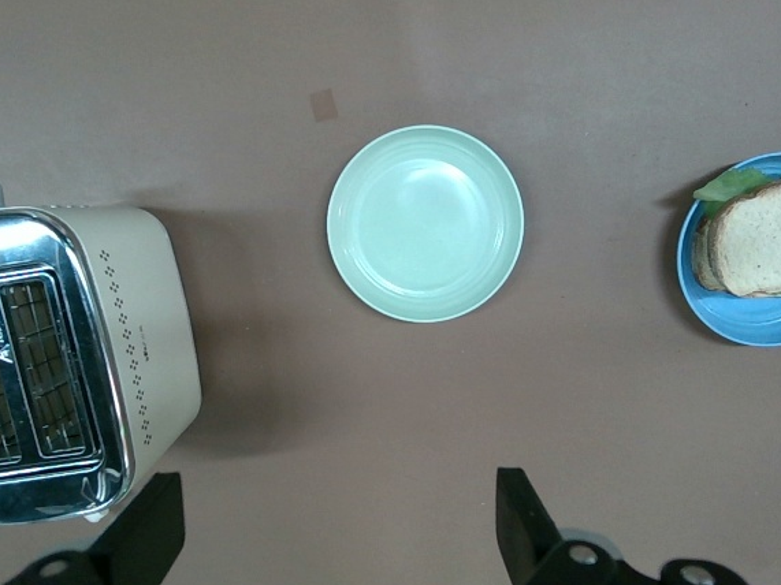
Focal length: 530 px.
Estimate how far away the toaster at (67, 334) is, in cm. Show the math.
Actual span ≈ 24.7 cm
Edge pixels: (67, 207), (67, 517)
Span in pixels = 517 − 207 = 310 px
Distance from the camera = focal length × actual span / span in pixels = 530 × 24.7 / 310 = 42.2 cm
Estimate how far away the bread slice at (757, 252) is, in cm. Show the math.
Actual span ≈ 10.2 cm
Edge pixels: (757, 190), (757, 294)
Span in pixels = 294 − 190 = 104 px
Distance from the camera = focal length × actual span / span in pixels = 530 × 10.2 / 104 = 52.0 cm
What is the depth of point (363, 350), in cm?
58.3
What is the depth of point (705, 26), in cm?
52.8
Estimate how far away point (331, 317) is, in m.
0.578
